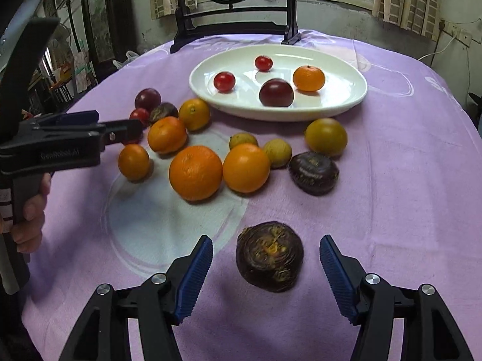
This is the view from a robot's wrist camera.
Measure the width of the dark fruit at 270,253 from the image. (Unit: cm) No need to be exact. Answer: ~4 cm
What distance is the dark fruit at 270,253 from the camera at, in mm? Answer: ~117 mm
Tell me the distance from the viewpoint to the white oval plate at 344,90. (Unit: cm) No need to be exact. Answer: ~26 cm
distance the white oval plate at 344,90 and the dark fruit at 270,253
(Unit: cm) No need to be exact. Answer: ~26 cm
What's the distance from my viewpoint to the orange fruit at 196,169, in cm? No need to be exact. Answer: ~15 cm
